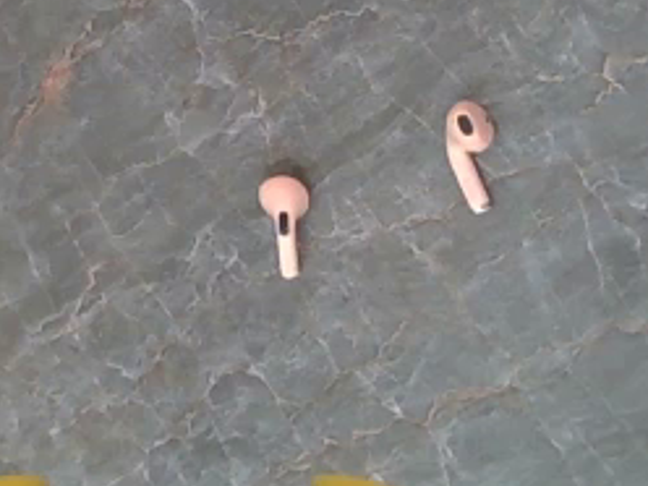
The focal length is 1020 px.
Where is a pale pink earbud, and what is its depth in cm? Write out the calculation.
Location: (469, 131)
Endpoints: (469, 103), (469, 205)
Size in the image = 205 - 103 = 102 px
Actual size ≈ 3.1 cm
Distance from the camera = focal length · actual size / size in the image = 1020 · 3.1 / 102 = 31.0 cm
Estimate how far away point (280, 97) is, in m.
0.34
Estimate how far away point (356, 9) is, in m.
0.33
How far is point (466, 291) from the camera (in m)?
0.31
